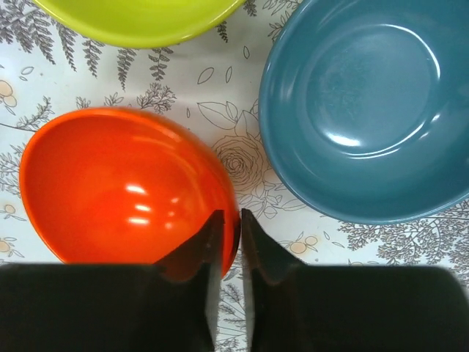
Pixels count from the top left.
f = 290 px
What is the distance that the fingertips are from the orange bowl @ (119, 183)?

Approximately 71 mm.

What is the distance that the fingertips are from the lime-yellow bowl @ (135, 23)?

Approximately 96 mm.

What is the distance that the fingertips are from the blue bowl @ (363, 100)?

Approximately 94 mm.

